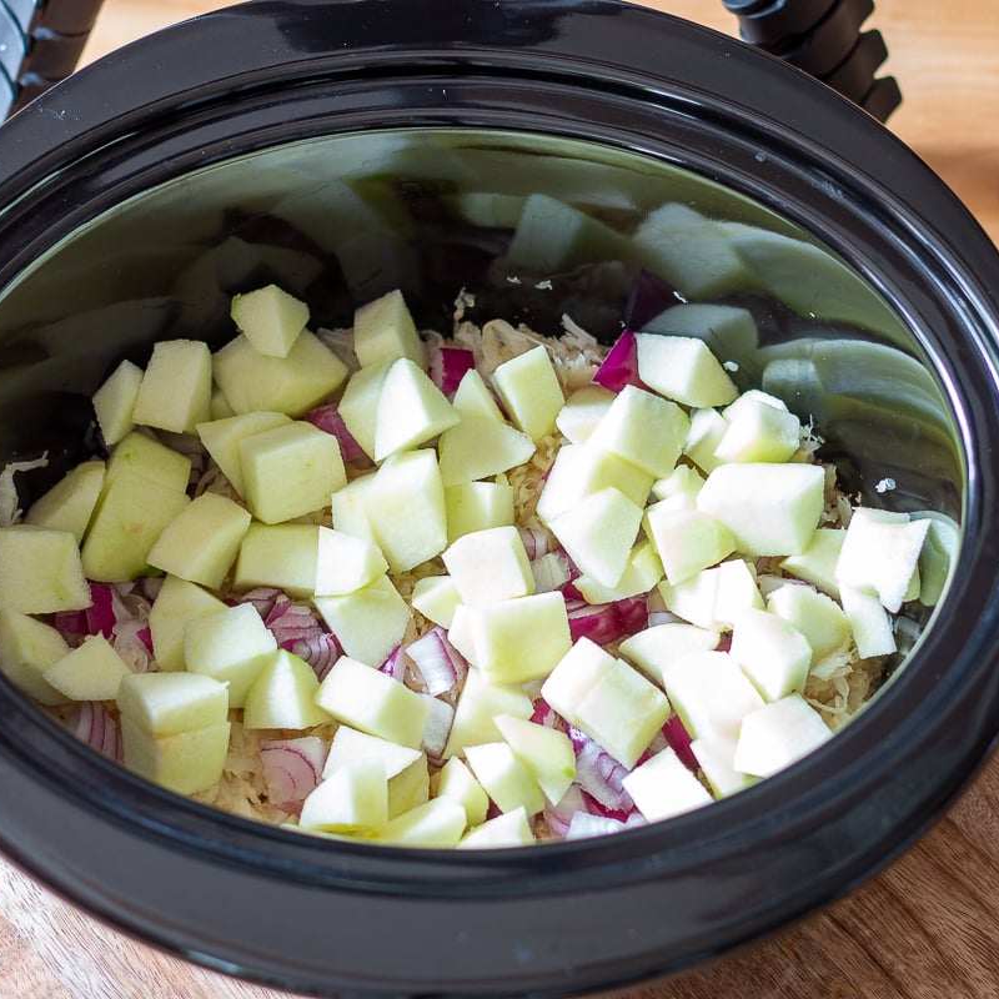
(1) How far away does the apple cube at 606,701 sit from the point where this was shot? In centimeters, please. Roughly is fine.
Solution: About 46 cm from the camera.
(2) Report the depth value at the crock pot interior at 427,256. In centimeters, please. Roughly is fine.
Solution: It's 52 cm away.
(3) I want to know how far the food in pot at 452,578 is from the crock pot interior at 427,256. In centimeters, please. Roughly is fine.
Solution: Straight line: 9 cm.
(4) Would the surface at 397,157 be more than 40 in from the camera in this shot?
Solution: Nope
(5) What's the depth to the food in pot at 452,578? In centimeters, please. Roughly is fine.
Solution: The camera is 48 cm from the food in pot at 452,578.
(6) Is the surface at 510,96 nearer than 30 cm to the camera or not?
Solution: Nope
